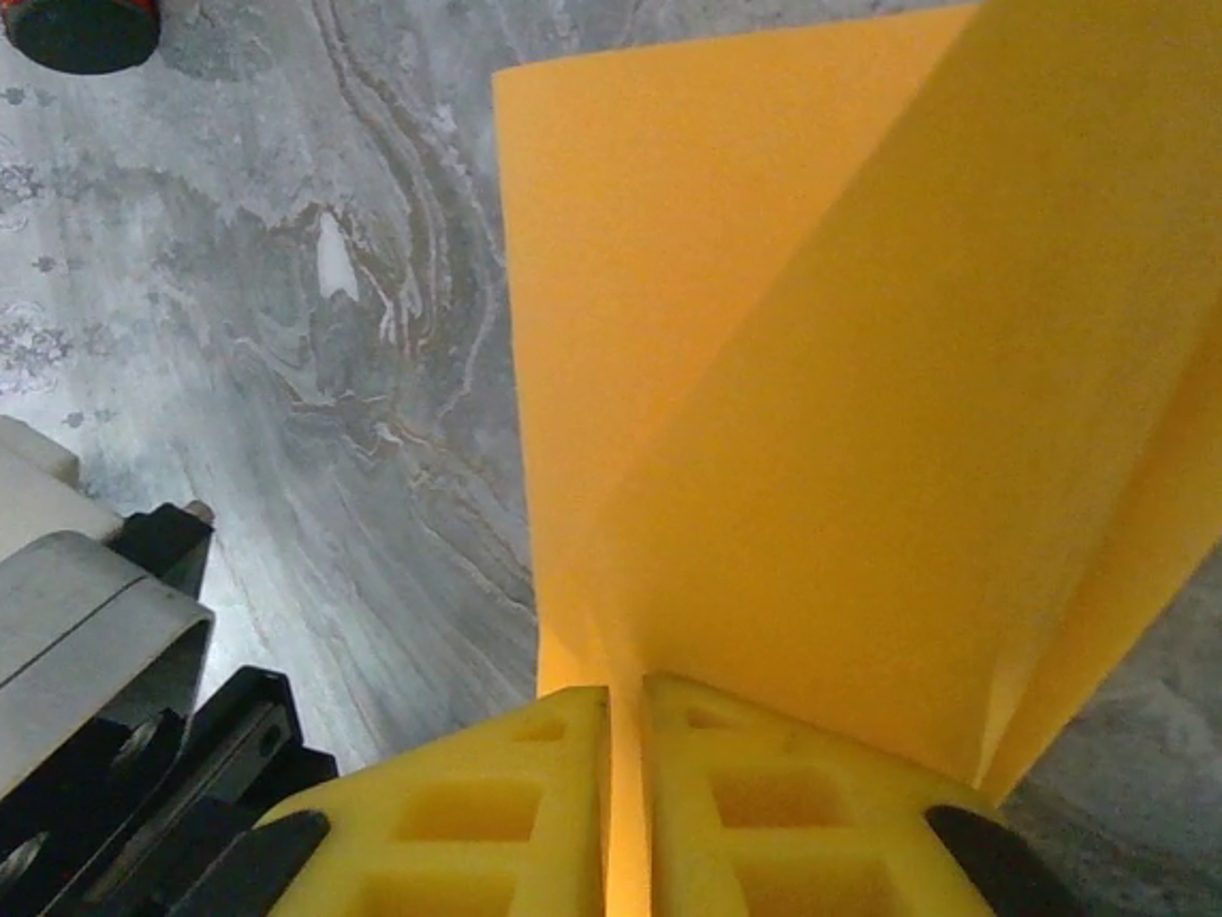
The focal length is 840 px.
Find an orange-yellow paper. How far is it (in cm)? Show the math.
Position in the image: (842, 452)
Opposite edges: (831, 28), (1055, 729)
Size in pixels = sqrt((1055 - 831)^2 + (729 - 28)^2) = 736 px
True size ≈ 5.8 cm
Depth = focal length * true size / size in pixels = 840 * 5.8 / 736 = 6.6 cm
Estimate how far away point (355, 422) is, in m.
0.17
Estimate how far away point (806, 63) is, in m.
0.07
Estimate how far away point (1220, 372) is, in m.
0.05
